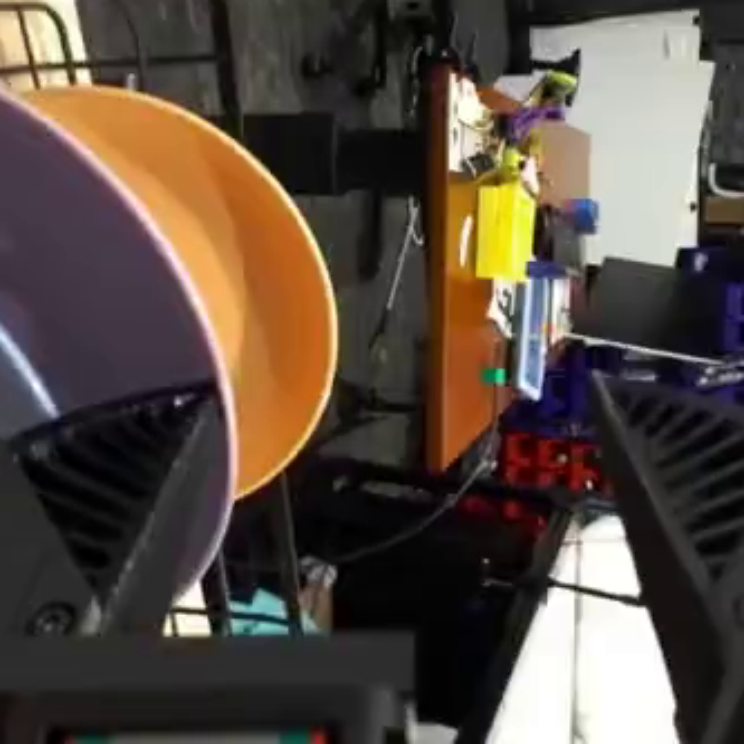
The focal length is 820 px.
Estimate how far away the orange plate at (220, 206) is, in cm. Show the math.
Physical span ≈ 14.3 cm
Edge pixels: (129, 91), (310, 433)
Span in pixels = sqrt((310 - 129)^2 + (433 - 91)^2) = 387 px
Distance = focal length * physical span / span in pixels = 820 * 14.3 / 387 = 30.3 cm
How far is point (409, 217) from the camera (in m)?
3.699
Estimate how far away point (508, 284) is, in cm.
185.8
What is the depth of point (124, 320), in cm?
18.4
